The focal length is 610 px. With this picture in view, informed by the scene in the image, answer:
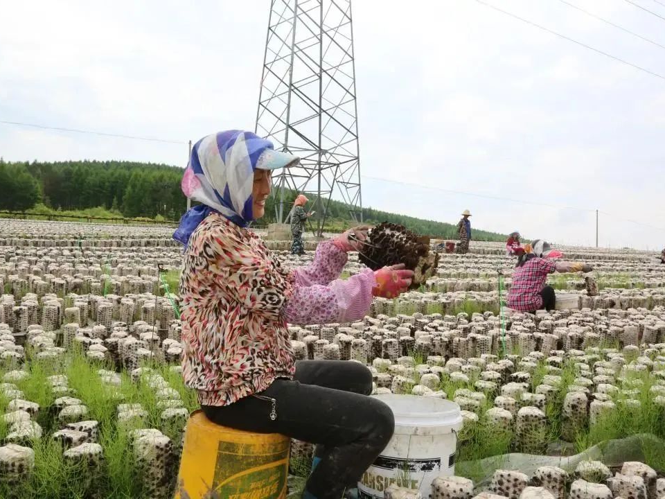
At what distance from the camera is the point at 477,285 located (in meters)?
9.57

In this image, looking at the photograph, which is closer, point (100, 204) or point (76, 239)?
point (76, 239)

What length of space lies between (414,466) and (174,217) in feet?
186

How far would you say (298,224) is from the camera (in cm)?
1326

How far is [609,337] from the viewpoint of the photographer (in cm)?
556

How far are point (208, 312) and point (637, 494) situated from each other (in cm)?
169

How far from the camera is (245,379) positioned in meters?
1.97

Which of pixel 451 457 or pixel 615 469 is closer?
pixel 451 457

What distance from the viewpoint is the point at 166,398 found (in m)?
3.06

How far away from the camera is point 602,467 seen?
2391mm

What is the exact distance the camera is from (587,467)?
240 cm

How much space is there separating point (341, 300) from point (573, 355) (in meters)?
2.99

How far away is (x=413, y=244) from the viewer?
7.91ft

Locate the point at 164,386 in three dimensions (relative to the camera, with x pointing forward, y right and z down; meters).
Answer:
(3.23, -0.89, 0.72)

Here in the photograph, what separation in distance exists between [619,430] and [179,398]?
7.33 ft

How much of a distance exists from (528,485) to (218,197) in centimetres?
157

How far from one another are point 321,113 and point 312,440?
19.0m

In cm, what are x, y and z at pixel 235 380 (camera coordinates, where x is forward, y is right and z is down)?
(196, -31, 42)

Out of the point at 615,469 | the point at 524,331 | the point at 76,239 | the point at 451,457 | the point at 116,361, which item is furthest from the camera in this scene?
the point at 76,239

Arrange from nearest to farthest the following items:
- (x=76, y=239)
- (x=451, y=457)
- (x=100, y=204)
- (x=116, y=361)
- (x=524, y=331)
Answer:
(x=451, y=457) → (x=116, y=361) → (x=524, y=331) → (x=76, y=239) → (x=100, y=204)

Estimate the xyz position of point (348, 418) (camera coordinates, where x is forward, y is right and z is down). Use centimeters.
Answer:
(198, 5, 55)

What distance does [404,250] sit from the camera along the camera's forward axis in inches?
95.0
